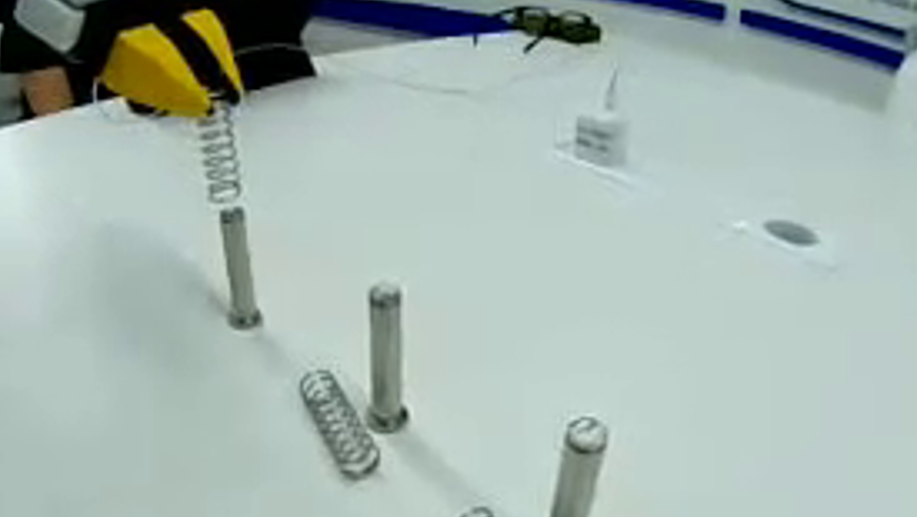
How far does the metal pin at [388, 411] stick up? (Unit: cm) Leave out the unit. 5.6
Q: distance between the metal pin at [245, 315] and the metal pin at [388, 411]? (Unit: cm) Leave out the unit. 10.2
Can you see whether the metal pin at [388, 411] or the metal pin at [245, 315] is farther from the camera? metal pin at [245, 315]
